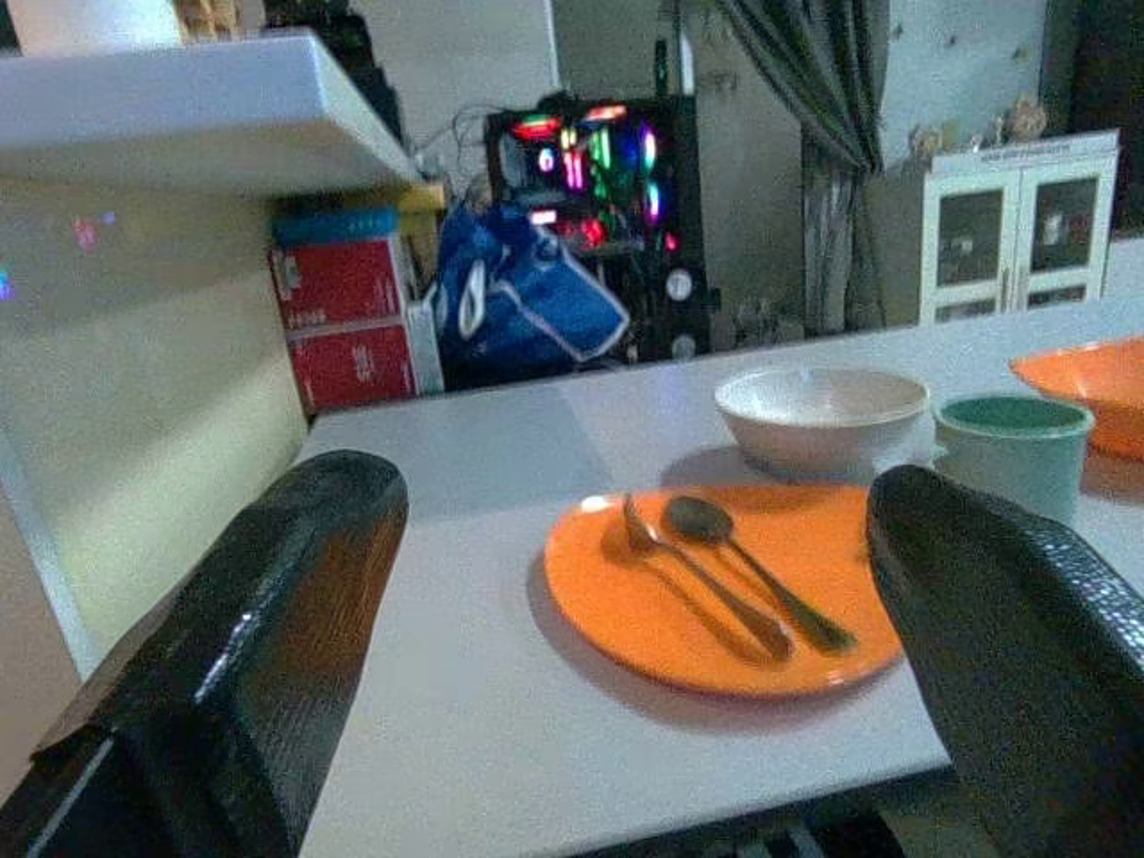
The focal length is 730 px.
Could you work out the distance between the red box at (328, 285) and the fork at (646, 537)? Round it. -> The 3D distance between the red box at (328, 285) and the fork at (646, 537) comes to 58 cm.
I'd like the distance from the camera to the spoon at (705, 522). Round it. -> Seen from the camera, the spoon at (705, 522) lies at a depth of 48 cm.
How wide is the red box at (328, 285), for grasping purposes? Round it. -> For the red box at (328, 285), the width is 9 cm.
What's the span of the red box at (328, 285) along its longest direction? Round it. -> Measured end to end, the red box at (328, 285) is approximately 15 cm.
